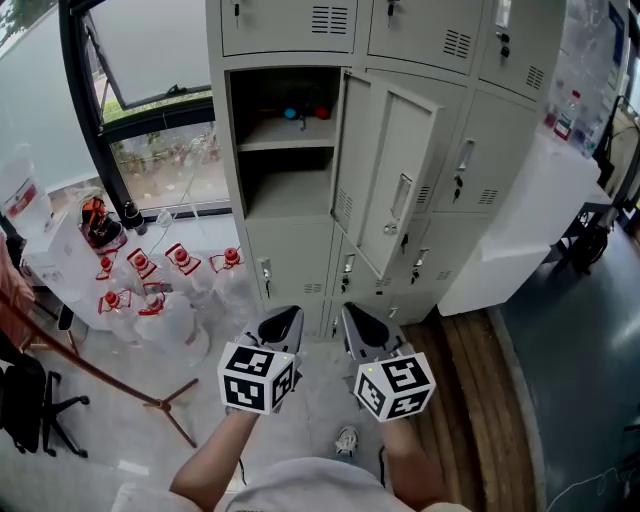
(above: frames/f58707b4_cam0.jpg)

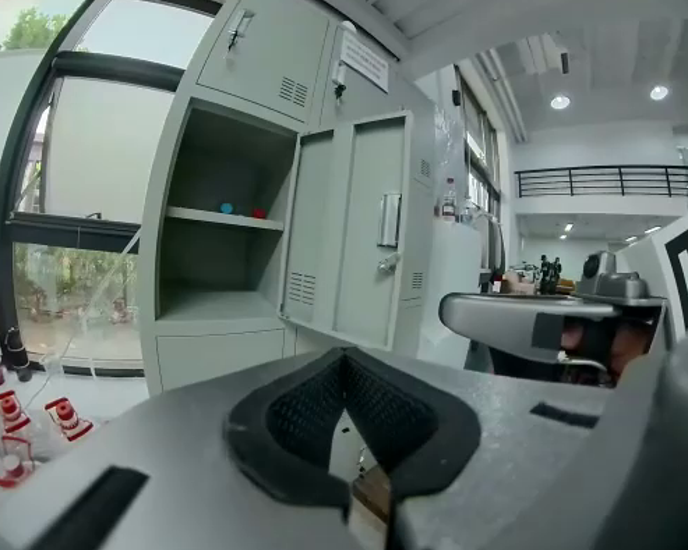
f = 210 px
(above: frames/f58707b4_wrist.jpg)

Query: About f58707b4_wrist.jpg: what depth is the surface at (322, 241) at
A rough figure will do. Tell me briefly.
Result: About 0.39 m from the camera.
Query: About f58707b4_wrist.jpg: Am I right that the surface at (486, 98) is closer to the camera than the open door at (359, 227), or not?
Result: no
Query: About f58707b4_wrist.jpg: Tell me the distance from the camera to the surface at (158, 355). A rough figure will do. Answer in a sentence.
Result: It's about 0.30 m away.
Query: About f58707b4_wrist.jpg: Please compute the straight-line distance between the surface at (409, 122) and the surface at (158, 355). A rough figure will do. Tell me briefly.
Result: 0.61 m
